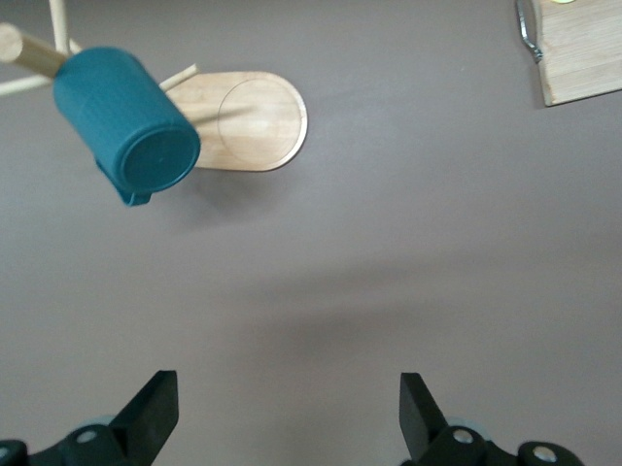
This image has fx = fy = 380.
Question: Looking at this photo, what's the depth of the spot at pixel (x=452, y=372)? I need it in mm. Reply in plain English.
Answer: It's 564 mm away.

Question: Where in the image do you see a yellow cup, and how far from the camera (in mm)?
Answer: I don't see the yellow cup anywhere in the frame.

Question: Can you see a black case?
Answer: no

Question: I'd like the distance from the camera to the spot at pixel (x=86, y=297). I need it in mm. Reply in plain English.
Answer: 583 mm from the camera.

